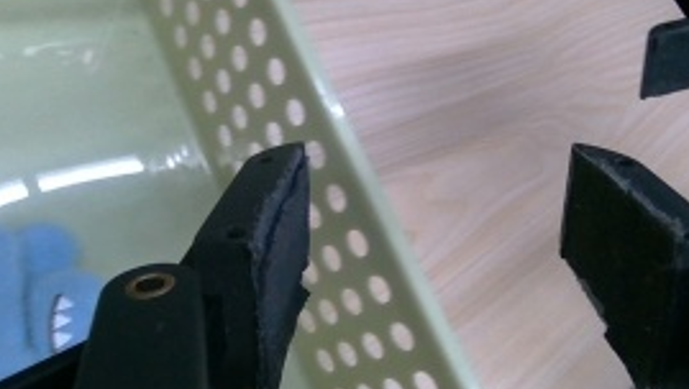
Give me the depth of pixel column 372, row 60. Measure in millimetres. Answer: 298 mm.
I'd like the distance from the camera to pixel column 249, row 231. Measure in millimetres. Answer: 74 mm.
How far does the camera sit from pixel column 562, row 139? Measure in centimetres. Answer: 35.3 cm.
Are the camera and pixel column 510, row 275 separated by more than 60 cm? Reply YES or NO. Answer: NO.
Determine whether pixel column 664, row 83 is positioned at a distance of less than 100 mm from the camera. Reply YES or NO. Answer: NO.
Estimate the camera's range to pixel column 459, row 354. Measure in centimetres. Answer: 15.6 cm.
